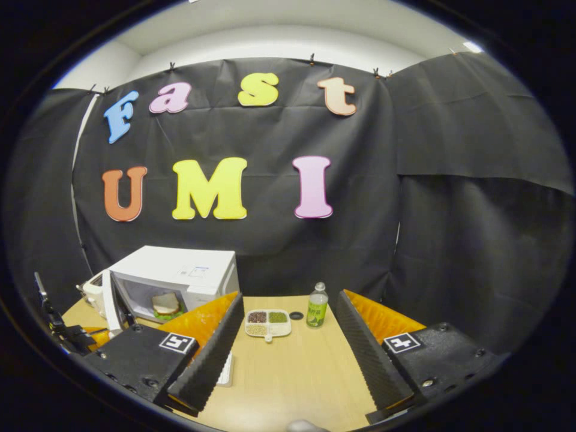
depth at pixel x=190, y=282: 45.6 centimeters
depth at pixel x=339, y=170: 82.3 centimeters
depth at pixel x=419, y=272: 69.4 centimeters
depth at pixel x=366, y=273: 90.8 centimeters
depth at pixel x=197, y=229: 79.8 centimeters
